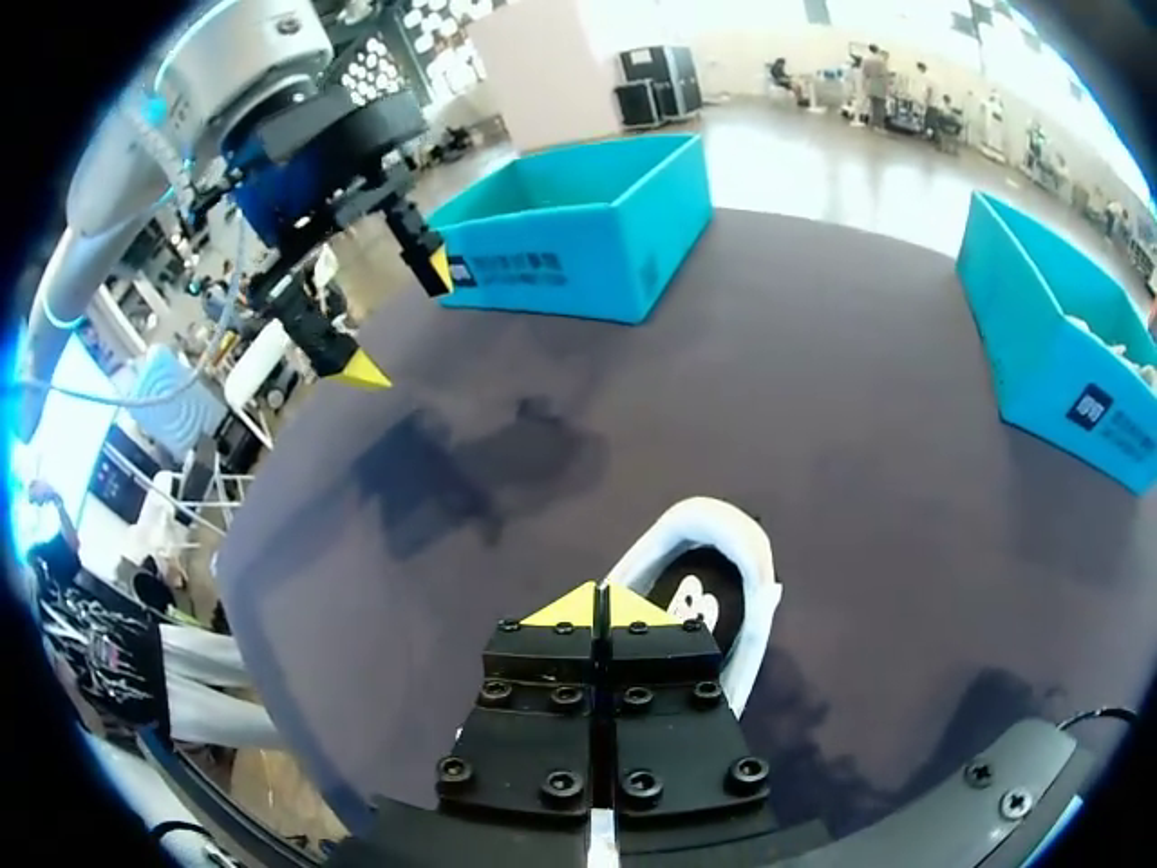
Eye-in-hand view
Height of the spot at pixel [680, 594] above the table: 2.0 in
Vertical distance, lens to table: 10.3 in
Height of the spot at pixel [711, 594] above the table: 2.2 in
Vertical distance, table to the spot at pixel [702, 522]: 4.5 in
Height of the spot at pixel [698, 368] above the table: 0.0 in
